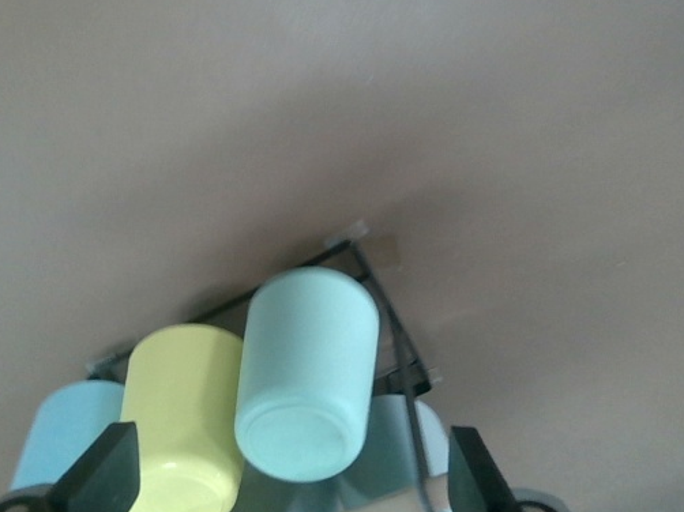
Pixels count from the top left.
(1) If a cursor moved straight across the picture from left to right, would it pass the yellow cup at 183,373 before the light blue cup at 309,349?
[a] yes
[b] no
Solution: [a] yes
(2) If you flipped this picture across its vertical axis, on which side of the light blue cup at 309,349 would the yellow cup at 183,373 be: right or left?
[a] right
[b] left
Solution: [a] right
